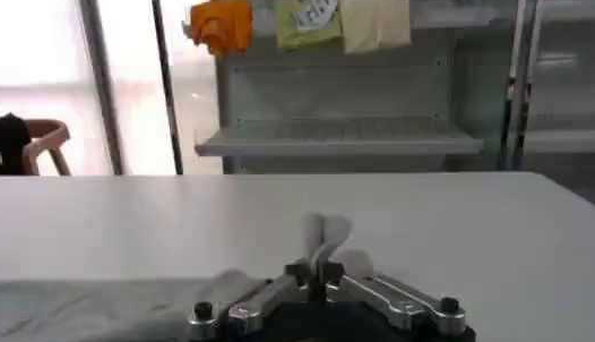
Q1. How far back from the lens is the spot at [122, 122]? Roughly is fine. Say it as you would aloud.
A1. one hundred ninety-four centimetres

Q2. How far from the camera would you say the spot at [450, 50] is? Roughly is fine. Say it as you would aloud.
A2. one hundred forty-one centimetres

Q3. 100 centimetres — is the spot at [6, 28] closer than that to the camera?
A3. no

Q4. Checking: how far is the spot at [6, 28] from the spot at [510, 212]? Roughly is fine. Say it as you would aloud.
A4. two hundred thirty-nine centimetres

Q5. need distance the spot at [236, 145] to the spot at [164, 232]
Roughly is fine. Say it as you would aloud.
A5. seventy-seven centimetres

